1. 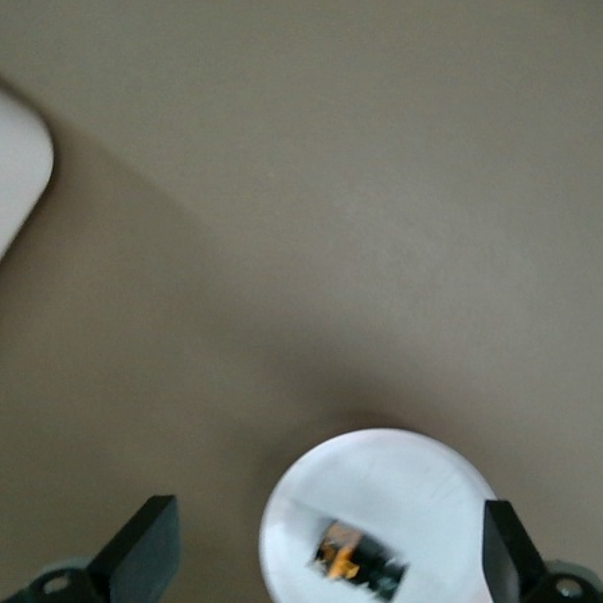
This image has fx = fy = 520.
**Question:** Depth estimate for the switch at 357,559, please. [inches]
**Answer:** 14.8 inches

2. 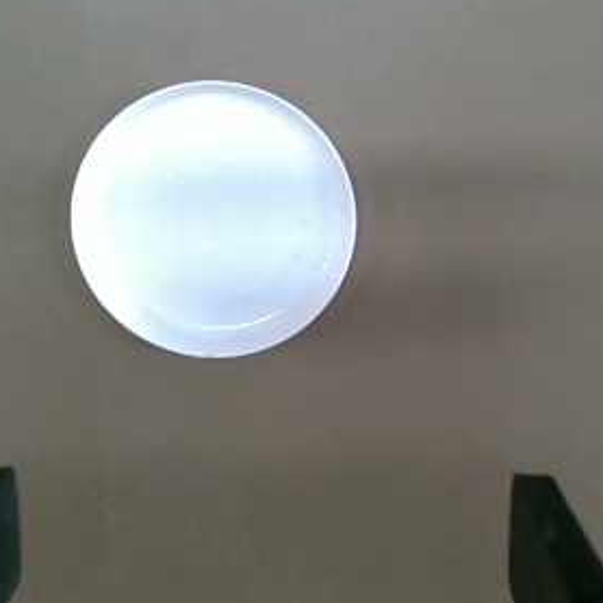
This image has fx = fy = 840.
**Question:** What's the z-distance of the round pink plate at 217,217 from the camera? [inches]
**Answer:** 22.1 inches

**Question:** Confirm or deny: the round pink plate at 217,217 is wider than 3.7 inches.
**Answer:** yes

